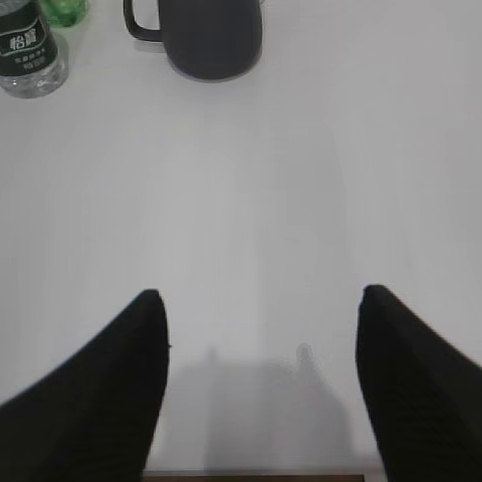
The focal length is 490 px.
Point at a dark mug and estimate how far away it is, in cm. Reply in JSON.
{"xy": [211, 37], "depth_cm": 39.1}
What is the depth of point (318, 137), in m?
0.388
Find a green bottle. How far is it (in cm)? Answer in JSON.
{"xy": [61, 14], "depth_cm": 47.2}
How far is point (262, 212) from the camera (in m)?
0.350
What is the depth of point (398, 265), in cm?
32.4
